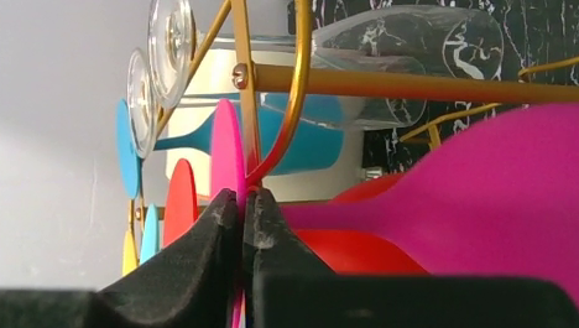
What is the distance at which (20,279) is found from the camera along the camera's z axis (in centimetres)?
76.2

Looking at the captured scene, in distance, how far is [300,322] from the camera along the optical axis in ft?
0.108

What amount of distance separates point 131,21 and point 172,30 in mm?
603

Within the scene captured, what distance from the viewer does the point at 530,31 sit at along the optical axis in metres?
0.472

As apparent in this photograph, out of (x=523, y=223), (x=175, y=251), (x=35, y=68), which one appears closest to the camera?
(x=175, y=251)

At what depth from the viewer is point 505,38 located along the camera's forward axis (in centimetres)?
49.7

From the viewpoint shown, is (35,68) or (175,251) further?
(35,68)

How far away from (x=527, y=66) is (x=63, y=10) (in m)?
0.642

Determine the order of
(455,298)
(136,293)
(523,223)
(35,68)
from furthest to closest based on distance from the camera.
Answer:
(35,68)
(523,223)
(136,293)
(455,298)

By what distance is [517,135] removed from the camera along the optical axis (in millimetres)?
175

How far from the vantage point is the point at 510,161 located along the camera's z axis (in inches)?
6.67

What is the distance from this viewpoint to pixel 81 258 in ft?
2.611

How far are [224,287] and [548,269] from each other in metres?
0.109

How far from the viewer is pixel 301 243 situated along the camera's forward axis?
10.2 cm

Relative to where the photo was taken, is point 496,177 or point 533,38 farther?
point 533,38

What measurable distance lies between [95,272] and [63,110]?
248mm

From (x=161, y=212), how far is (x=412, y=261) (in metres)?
0.181

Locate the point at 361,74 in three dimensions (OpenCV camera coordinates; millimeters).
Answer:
(28, -35, 210)

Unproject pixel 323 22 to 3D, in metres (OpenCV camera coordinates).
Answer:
(0.050, -0.211, 0.795)

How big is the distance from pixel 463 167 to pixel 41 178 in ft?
2.395

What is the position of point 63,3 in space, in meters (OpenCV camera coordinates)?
(-0.339, -0.241, 0.777)

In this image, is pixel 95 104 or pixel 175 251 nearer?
pixel 175 251

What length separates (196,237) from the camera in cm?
10.5
